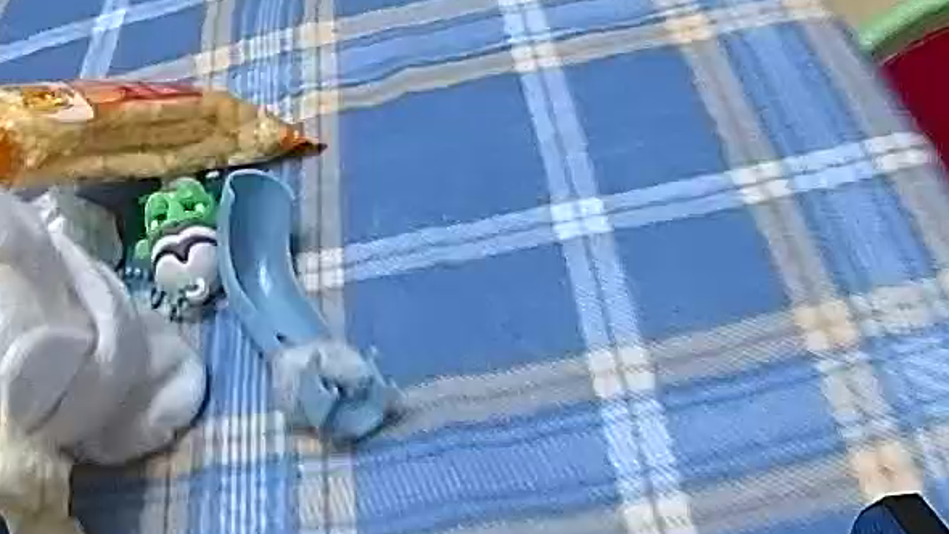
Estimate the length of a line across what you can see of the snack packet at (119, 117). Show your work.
Physical span ≈ 2.7 cm
Opposite edges: (117, 81), (124, 184)
Span in the image = √((124 - 117)² + (184 - 81)²) = 103 px
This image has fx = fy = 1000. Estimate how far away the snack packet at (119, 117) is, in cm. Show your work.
Distance from the camera = focal length · physical span / span in the image = 1000 · 2.7 / 103 = 26.2 cm
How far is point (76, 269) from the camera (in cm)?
20.3
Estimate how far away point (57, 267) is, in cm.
19.3
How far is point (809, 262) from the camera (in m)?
0.223
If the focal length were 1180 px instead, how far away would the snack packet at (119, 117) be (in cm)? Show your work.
Distance from the camera = focal length · physical span / span in the image = 1180 · 2.7 / 103 = 30.9 cm
